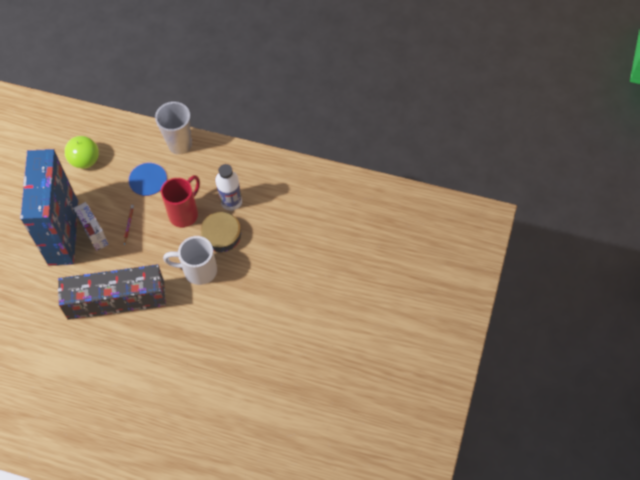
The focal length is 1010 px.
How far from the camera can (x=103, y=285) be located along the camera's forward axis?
206.1cm

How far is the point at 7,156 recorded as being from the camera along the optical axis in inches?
90.62

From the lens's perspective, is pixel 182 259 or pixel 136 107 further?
pixel 136 107

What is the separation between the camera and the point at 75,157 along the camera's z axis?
2229 millimetres

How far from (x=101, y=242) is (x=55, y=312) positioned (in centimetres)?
17.7

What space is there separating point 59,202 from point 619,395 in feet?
4.973

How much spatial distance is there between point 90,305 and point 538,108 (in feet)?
5.265

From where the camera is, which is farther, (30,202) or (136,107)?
(136,107)

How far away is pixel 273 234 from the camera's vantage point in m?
2.194

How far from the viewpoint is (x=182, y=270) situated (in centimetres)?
215.8

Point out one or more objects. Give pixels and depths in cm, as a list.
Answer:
- mug (195, 260): 216.4 cm
- cup (175, 126): 228.6 cm

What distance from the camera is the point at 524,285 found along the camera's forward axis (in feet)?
9.175

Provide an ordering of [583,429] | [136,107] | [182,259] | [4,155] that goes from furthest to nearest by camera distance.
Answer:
[136,107] > [583,429] > [4,155] > [182,259]

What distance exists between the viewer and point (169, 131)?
2191mm

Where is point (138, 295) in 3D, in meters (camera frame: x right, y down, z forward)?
(-0.369, 0.113, 2.055)

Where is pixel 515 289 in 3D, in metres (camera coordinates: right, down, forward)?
(0.540, 0.137, 2.792)

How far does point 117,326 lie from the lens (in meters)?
2.101

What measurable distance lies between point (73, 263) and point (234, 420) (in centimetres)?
49.9
